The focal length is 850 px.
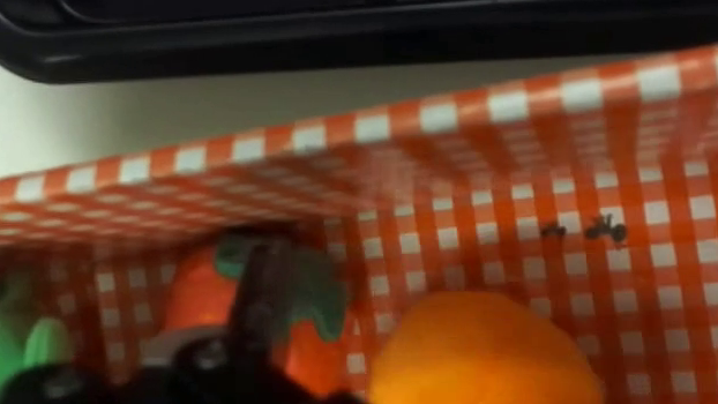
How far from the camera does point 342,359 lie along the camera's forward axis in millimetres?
230

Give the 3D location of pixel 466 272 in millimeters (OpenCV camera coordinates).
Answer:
(29, 19, 227)

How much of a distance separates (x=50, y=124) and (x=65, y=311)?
0.058 meters

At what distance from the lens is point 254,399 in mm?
105

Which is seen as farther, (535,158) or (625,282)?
(625,282)

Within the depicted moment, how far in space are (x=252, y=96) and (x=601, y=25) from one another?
0.332ft

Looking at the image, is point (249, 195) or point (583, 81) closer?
point (583, 81)

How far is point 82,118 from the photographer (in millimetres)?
257

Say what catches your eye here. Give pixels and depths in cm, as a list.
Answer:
- orange round toy (488,375): 17.6 cm

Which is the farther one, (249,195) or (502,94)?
(249,195)

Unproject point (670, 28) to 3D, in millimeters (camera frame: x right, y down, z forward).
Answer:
(67, -37, 181)

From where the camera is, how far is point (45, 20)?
23.8 cm

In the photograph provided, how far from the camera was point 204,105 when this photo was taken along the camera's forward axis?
0.245 meters

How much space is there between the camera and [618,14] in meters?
0.182

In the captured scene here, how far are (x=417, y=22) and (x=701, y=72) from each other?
8.9 centimetres

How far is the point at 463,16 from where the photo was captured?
0.623 feet

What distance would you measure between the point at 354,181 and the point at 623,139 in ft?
0.163

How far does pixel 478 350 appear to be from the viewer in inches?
7.09
